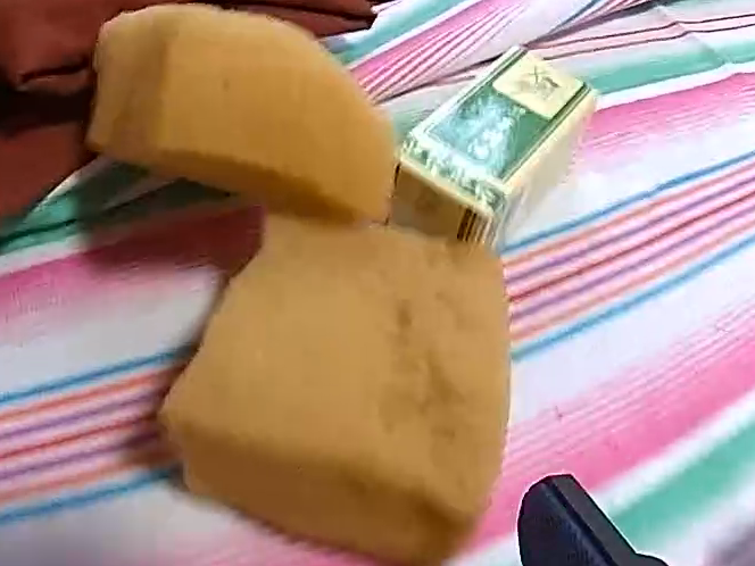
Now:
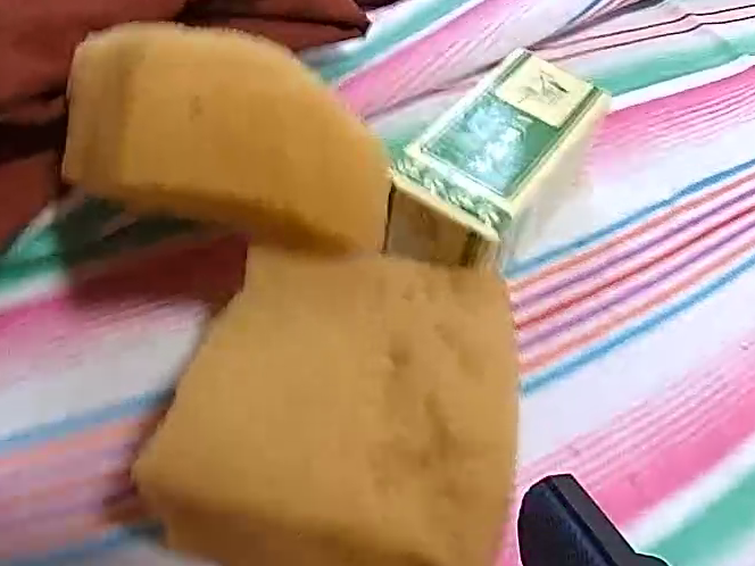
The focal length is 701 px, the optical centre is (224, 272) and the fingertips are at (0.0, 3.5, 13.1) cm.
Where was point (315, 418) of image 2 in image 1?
[327, 369]
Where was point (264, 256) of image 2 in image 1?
[280, 223]
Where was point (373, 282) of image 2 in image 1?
[380, 251]
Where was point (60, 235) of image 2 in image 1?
[81, 200]
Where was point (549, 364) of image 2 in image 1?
[537, 334]
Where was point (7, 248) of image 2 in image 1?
[30, 210]
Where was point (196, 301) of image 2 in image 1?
[215, 264]
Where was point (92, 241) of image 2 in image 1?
[112, 207]
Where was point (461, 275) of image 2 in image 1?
[458, 248]
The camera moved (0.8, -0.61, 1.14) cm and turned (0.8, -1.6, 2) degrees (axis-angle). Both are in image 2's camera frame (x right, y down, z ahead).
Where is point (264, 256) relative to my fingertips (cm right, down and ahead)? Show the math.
Match in image 1: (280, 223)
Lens distortion: small
Without the rotation = (280, 223) rotated by (-0.8, 1.6, -2) degrees = (298, 230)
Disparity in x = 298 - 264 = 34 px
Pixels from centre = 298 - 224 = 74 px
Depth = (focal length * move right - pixels from centre * move ahead) / disparity = (701 * 0.8 - 74 * 1.14) / 34 = (560.8 - 84.36) / 34 = 476.44 / 34 = 14.0 cm
Right of the camera = (x - centre x) * depth / focal length = (264 - 224) * 14.0 / 701 = 0.8 cm
Down from the camera = (y - centre y) * depth / focal length = (256 - 272) * 14.0 / 701 = -0.3 cm
From the fingertips = (right, down, depth) - fingertips = (0.8, -0.3, 14.0) - (0.0, 3.5, 13.1) = (0.8, -3.8, 0.9) cm
Is that point where the fingertips would close? no
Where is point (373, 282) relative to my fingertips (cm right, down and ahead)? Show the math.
Match in image 1: (380, 251)
Lens distortion: small
Without the rotation = (380, 251) rotated by (-0.8, 1.6, -2) degrees = (400, 255)
Disparity in x = 400 - 373 = 27 px
Pixels from centre = 400 - 224 = 176 px
Depth = (focal length * move right - pixels from centre * move ahead) / disparity = (701 * 0.8 - 176 * 1.14) / 27 = (560.8 - 200.64) / 27 = 360.16 / 27 = 13.3 cm
Right of the camera = (x - centre x) * depth / focal length = (373 - 224) * 13.3 / 701 = 2.8 cm
Down from the camera = (y - centre y) * depth / focal length = (282 - 272) * 13.3 / 701 = 0.2 cm
From the fingertips = (right, down, depth) - fingertips = (2.8, 0.2, 13.3) - (0.0, 3.5, 13.1) = (2.8, -3.3, 0.2) cm
Is that point where the fingertips would close? no
